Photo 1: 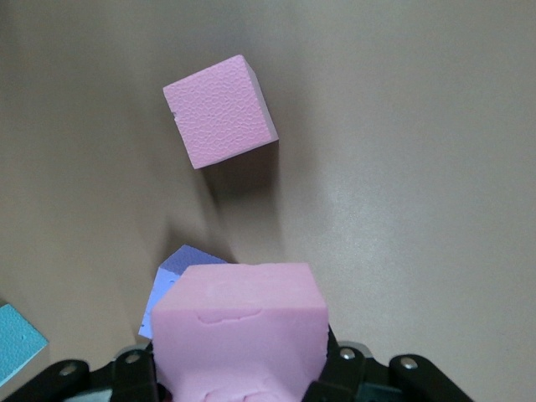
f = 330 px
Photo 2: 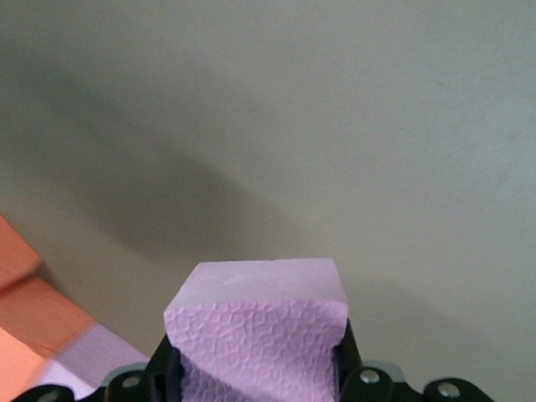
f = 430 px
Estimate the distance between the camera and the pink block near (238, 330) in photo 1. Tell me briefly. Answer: 4.2 inches, roughly.
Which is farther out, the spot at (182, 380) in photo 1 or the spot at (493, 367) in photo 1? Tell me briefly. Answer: The spot at (493, 367) in photo 1 is further away.
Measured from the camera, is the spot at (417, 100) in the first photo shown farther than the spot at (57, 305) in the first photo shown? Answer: No
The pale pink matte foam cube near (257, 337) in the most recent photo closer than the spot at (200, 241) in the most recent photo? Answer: Yes
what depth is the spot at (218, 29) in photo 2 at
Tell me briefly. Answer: Looks like 11.5 inches.
